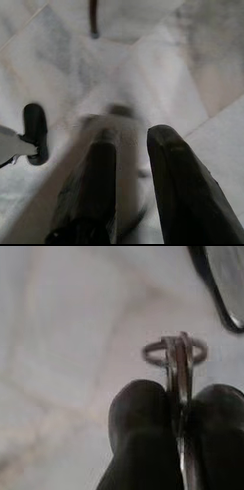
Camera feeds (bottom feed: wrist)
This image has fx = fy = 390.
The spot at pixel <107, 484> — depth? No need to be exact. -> Along the camera's viewing axis, the spot at pixel <107, 484> is 0.07 metres out.
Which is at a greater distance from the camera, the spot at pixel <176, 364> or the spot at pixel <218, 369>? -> For the spot at pixel <176, 364> versus the spot at pixel <218, 369>, the deeper object is the spot at pixel <218, 369>.
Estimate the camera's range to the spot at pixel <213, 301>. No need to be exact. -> In camera coordinates, the spot at pixel <213, 301> has a depth of 0.56 metres.
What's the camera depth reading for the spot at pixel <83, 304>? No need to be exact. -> The camera is separated from the spot at pixel <83, 304> by 0.59 metres.
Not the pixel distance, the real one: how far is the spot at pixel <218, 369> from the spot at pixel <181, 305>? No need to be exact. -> The estimated distance from the spot at pixel <181, 305> to the spot at pixel <218, 369> is 0.12 metres.
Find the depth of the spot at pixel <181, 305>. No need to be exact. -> The estimated depth of the spot at pixel <181, 305> from the camera is 0.57 metres.
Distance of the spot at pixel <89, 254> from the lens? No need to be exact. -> As far as I can tell, the spot at pixel <89, 254> is 0.57 metres from the camera.
